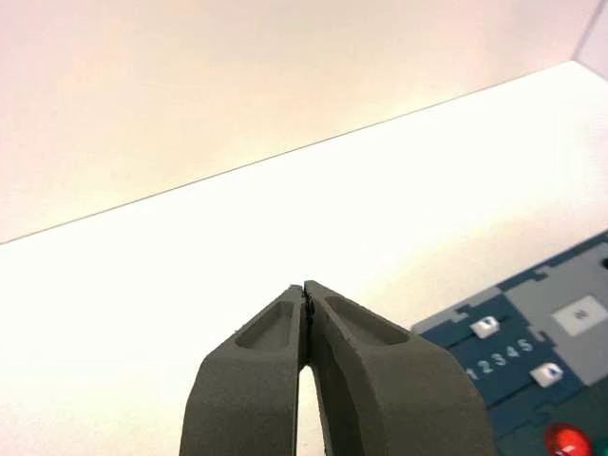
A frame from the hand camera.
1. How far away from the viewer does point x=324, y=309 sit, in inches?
About 4.5 in.
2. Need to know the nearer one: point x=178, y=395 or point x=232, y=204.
Pretty sure it's point x=178, y=395.
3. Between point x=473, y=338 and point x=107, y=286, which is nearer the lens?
Point x=473, y=338 is closest.
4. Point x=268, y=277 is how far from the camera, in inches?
I'd estimate 20.2 in.
